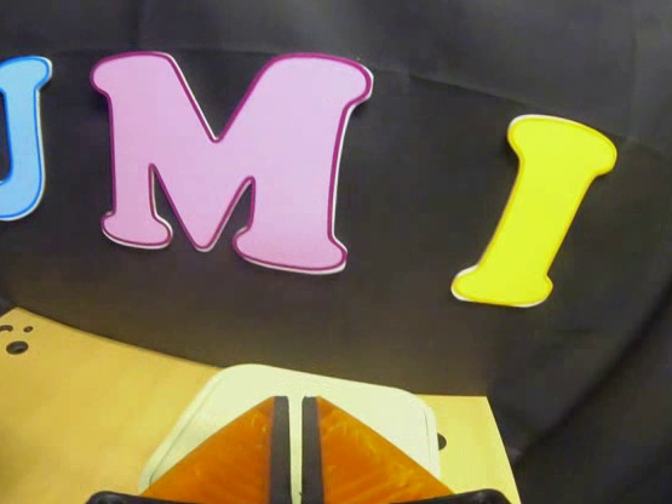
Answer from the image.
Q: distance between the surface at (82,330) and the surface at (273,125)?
around 67.6 cm

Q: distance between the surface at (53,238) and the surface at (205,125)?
around 35.7 cm

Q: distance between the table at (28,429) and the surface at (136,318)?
around 32.3 cm

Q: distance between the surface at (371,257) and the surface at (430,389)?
around 33.9 cm

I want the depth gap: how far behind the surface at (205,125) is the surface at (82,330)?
around 29.1 cm

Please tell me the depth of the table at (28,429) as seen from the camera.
around 42.4 cm

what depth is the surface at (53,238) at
around 51.5 cm

